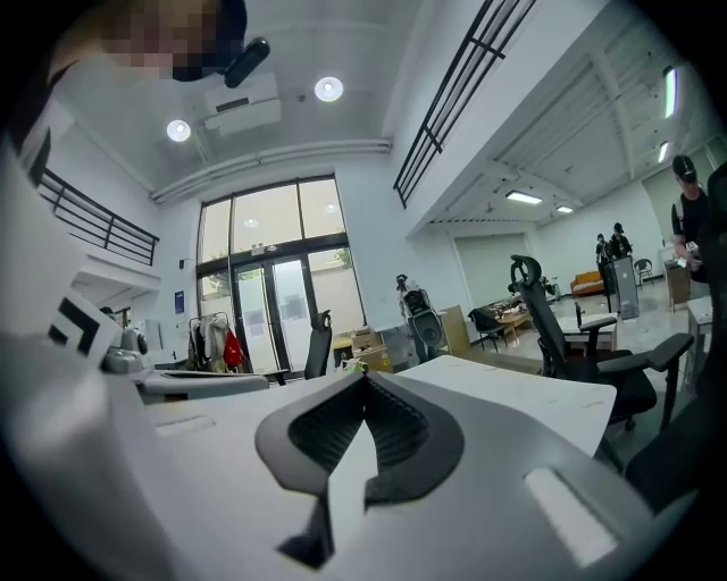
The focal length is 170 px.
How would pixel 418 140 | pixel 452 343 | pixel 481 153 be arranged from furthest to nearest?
pixel 452 343, pixel 418 140, pixel 481 153

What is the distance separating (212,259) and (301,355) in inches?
114.01

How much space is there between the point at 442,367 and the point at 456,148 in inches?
89.94

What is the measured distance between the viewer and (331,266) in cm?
343.3

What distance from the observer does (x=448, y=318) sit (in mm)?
3102

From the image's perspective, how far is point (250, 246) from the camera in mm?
3217

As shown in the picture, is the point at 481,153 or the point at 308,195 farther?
the point at 308,195

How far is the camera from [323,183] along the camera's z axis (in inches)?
146.40

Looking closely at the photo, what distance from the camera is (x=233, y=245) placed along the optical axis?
3167mm

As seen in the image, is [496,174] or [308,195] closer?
[496,174]

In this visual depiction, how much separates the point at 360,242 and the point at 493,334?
10.700ft

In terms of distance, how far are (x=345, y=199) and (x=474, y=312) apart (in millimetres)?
3524

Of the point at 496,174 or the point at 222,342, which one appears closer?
the point at 496,174

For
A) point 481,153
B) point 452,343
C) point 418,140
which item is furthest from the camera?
point 452,343

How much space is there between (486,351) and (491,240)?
111.83 inches

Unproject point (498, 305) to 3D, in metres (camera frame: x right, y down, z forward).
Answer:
(2.997, 0.409, 3.296)

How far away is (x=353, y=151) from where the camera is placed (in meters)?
3.40

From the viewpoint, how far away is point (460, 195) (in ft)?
8.19

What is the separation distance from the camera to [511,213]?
10.976 feet

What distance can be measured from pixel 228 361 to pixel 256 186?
3.91 meters

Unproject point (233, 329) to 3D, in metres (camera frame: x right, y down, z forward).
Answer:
(-2.622, 0.835, 2.870)

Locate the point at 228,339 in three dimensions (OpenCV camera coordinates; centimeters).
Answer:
(-236.1, 90.5, 244.3)

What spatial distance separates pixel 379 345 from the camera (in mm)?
2566
